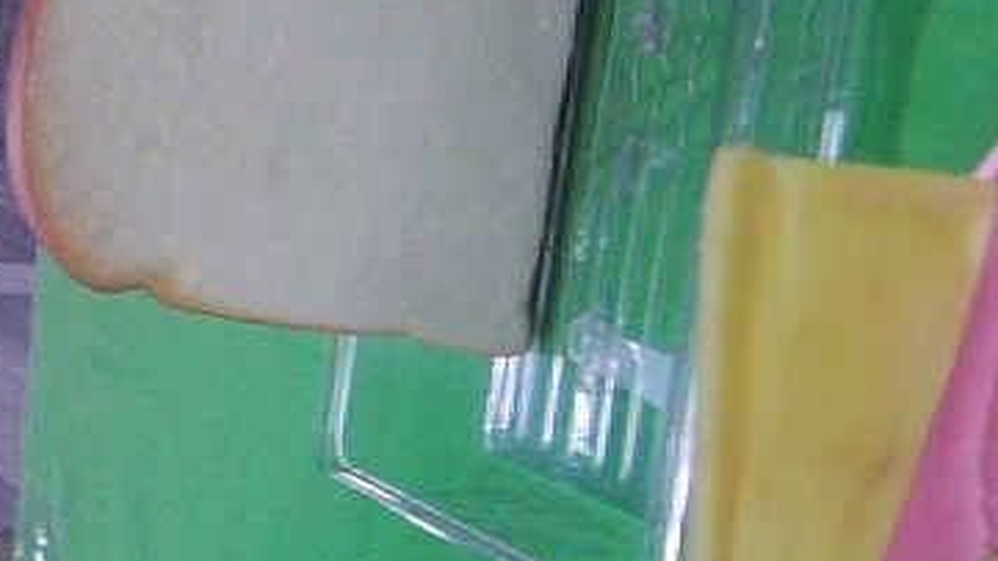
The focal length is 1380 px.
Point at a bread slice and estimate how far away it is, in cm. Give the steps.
Position in the image: (286, 103)
Edge pixels: (16, 61), (554, 142)
Span in the image = √((554 - 16)² + (142 - 61)²) = 544 px
Real span ≈ 13.0 cm
Distance = focal length · real span / span in the image = 1380 · 13.0 / 544 = 33.0 cm
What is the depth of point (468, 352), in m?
0.404
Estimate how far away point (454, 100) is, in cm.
34.9
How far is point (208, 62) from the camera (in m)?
0.311
